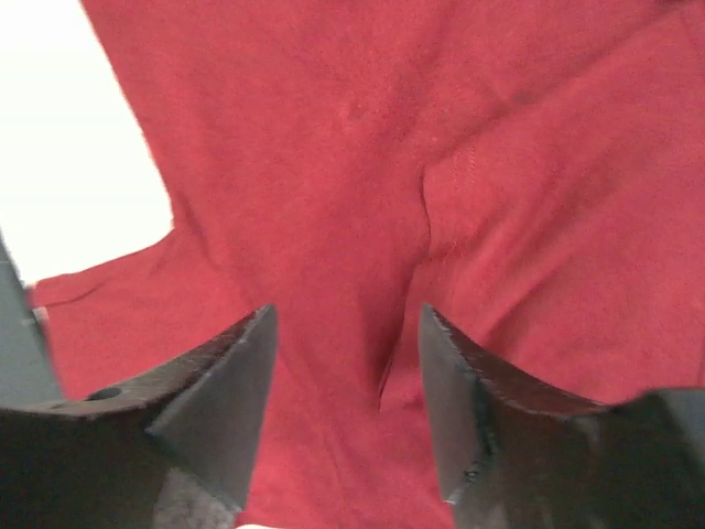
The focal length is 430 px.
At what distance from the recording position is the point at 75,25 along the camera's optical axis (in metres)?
0.206

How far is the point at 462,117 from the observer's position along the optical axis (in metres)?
0.198

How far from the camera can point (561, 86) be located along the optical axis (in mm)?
187

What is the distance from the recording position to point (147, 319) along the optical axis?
0.815 ft

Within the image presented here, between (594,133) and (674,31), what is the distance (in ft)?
0.163

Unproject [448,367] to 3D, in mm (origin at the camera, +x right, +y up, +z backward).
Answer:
(19, -23, -95)

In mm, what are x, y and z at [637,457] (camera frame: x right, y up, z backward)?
(23, -16, -36)

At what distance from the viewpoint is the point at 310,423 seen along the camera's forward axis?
0.261 metres

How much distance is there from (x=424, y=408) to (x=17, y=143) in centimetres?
26.5

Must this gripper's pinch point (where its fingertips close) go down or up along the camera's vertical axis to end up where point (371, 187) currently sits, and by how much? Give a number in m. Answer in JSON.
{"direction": "up", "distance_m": 0.056}

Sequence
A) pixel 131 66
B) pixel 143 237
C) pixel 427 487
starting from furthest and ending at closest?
pixel 427 487, pixel 143 237, pixel 131 66

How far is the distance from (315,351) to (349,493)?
102 millimetres

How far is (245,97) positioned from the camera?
0.208 m

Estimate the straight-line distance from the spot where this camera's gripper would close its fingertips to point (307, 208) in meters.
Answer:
0.089

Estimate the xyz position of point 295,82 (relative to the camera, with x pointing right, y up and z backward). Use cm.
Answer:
(-3.1, 8.5, -20.4)

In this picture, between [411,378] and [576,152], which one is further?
[411,378]

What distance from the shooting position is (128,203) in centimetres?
23.1

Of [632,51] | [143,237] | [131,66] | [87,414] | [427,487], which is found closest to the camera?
[87,414]

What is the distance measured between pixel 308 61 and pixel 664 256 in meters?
0.195

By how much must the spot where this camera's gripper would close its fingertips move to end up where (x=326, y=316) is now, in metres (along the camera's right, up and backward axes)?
(-0.014, -0.011, -0.090)

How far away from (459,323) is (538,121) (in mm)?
103

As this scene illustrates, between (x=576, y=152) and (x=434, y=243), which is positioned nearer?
(x=576, y=152)

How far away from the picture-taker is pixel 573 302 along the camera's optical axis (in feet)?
0.715

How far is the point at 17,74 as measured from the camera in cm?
21.5

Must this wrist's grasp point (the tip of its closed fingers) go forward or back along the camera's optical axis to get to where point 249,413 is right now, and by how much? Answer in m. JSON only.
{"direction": "back", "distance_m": 0.034}

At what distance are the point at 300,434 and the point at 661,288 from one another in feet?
0.705

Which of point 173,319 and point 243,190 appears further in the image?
point 173,319
